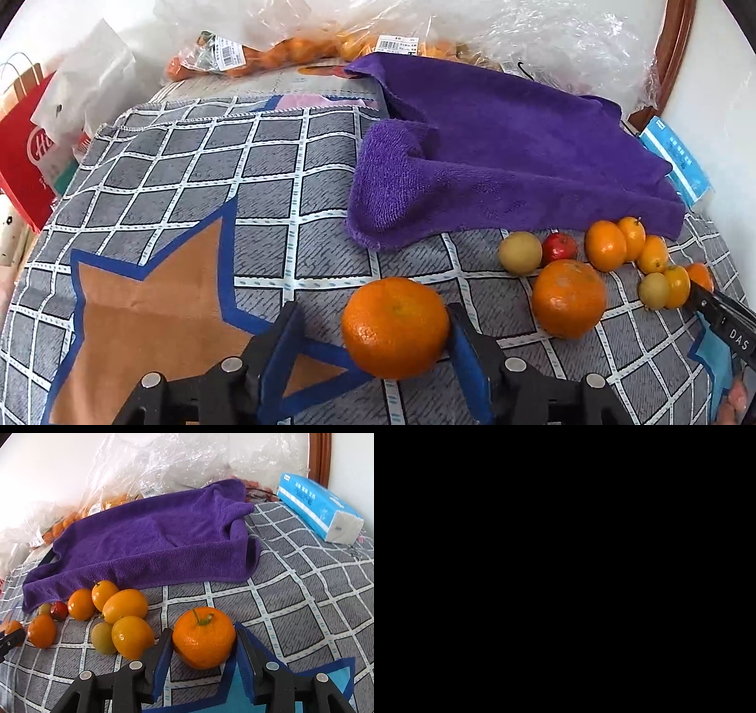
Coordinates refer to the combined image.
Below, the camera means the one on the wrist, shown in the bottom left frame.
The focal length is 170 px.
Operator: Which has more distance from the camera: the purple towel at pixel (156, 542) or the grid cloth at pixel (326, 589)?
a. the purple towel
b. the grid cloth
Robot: a.
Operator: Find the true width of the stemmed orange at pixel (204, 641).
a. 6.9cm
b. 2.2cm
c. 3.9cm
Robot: c.
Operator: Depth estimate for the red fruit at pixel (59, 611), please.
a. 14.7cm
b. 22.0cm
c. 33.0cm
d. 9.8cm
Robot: a.
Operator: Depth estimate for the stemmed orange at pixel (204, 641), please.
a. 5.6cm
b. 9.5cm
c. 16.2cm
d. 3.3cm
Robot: b.
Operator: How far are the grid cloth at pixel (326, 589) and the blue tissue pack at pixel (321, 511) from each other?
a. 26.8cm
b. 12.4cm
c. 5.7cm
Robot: b.
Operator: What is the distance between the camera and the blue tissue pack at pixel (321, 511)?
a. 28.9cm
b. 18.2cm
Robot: b.
